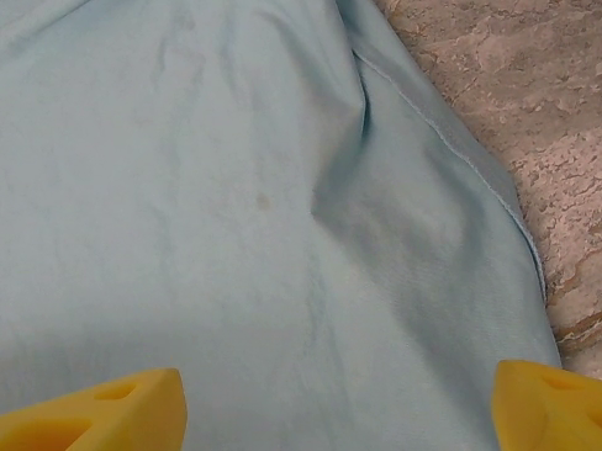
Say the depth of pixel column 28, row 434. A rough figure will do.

Maybe 8 cm.

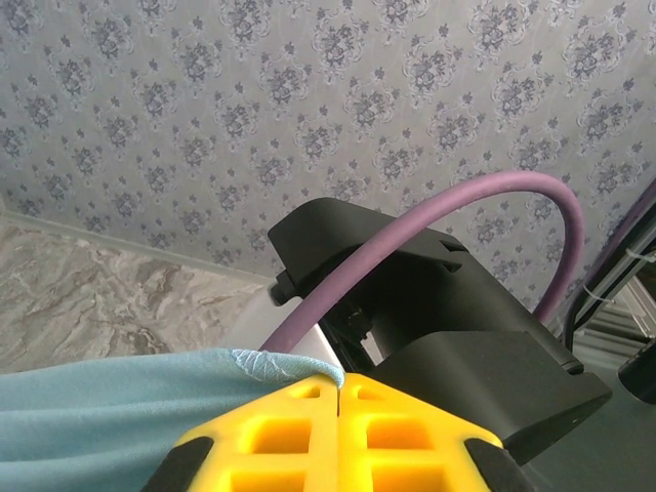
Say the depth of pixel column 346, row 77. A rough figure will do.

Maybe 51 cm.

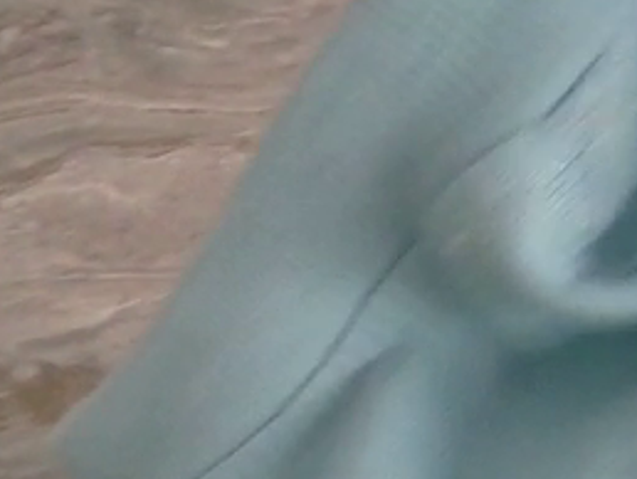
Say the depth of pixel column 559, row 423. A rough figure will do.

Maybe 9 cm.

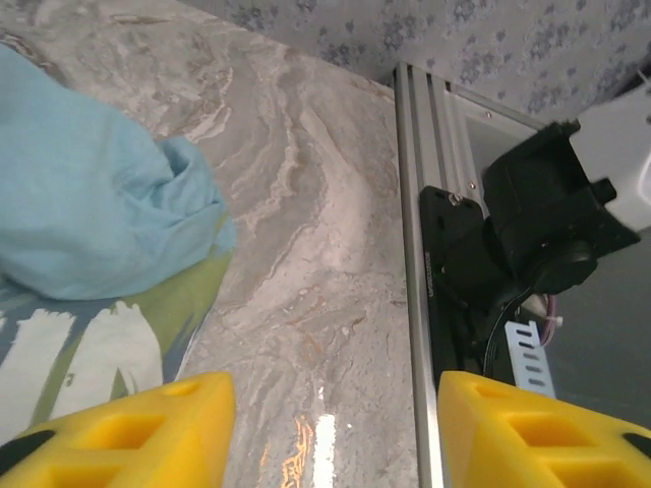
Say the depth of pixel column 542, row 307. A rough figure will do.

Maybe 38 cm.

